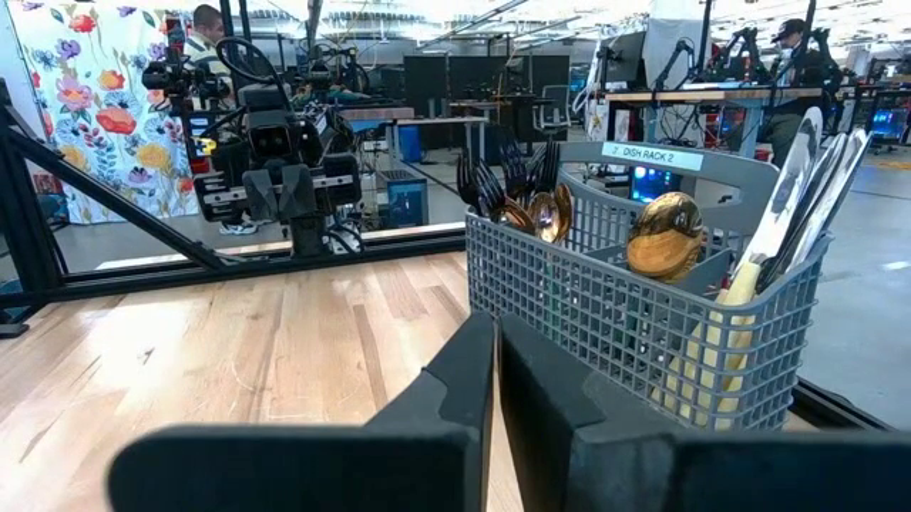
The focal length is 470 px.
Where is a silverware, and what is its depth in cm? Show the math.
Pixel: (664, 235)
Edge pixels: (653, 279), (682, 192)
Apparent size = sqrt((682 - 653)^2 + (279 - 192)^2) = 92 px
Real size: about 5.9 cm
Distance = focal length * real size / apparent size = 470 * 5.9 / 92 = 30.1 cm
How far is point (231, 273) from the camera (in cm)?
69.5
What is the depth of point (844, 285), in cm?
231.3
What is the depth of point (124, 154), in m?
3.50
